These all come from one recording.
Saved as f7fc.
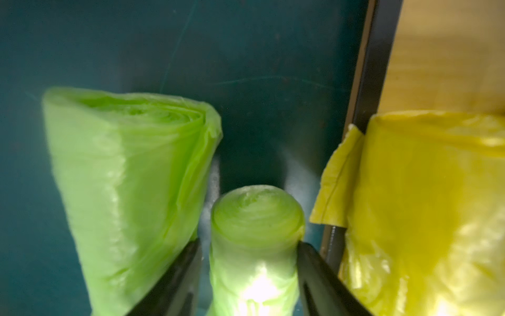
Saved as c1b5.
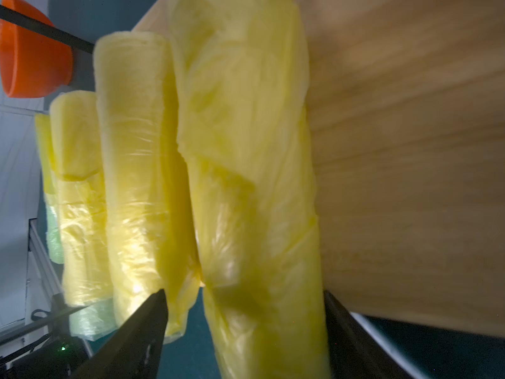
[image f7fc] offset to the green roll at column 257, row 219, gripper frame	0.4 cm right; 2.1 cm up; 0.2 cm forward.
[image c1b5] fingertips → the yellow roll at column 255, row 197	5.3 cm.
